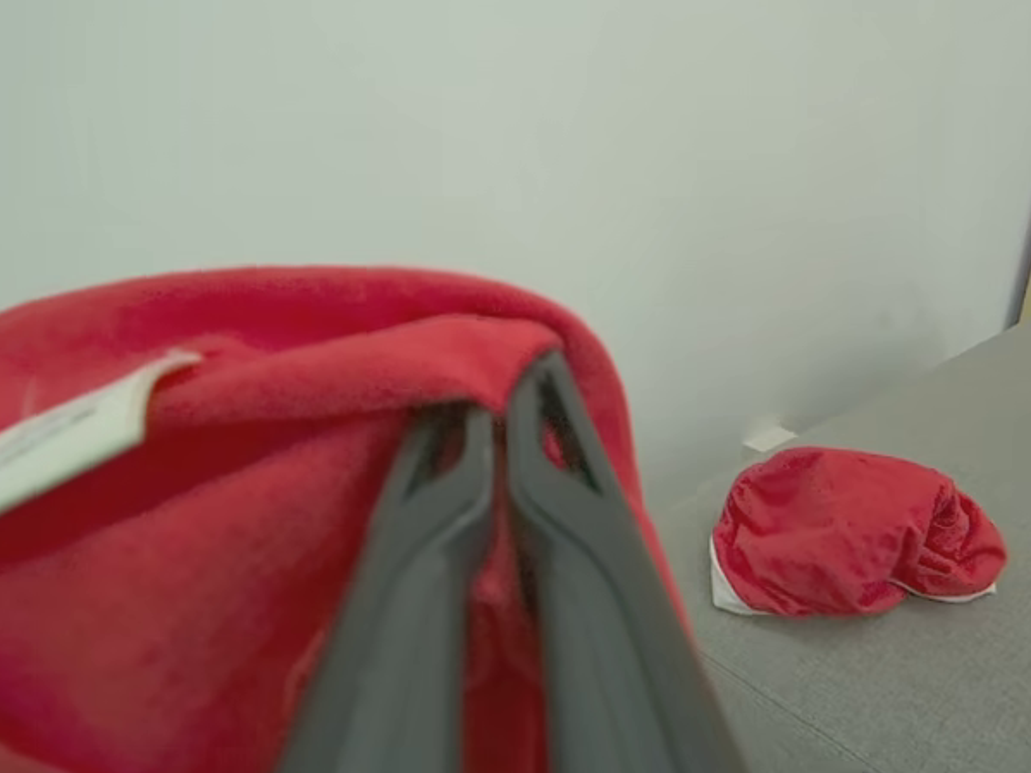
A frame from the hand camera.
How long is the fabric at (847, 529)?
A: 18 centimeters
B: 10 centimeters
C: 6 centimeters
D: 30 centimeters
=> A
